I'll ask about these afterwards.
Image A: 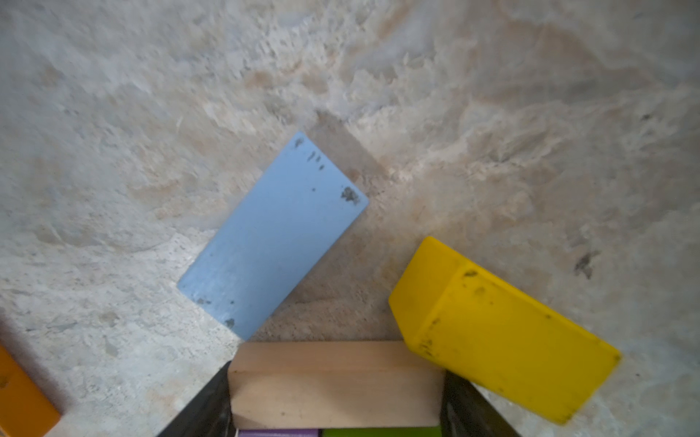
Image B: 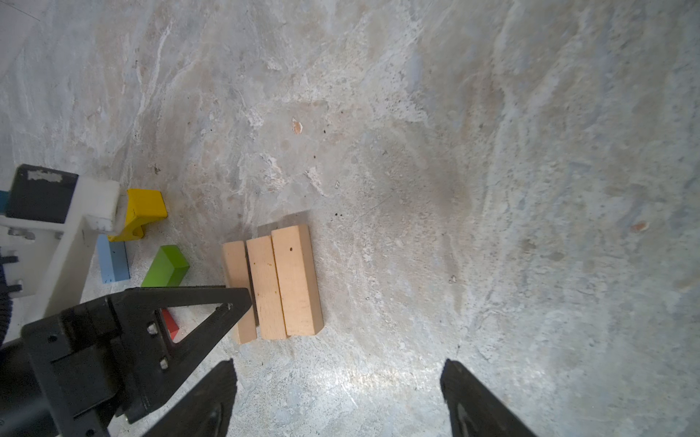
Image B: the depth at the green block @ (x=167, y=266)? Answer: 24 centimetres.
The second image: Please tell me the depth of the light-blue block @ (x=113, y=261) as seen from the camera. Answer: 28 centimetres.
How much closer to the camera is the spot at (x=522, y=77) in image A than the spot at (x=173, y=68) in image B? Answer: 16 centimetres.
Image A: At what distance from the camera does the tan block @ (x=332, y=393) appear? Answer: 9 centimetres.
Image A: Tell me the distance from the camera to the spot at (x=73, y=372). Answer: 10 centimetres.
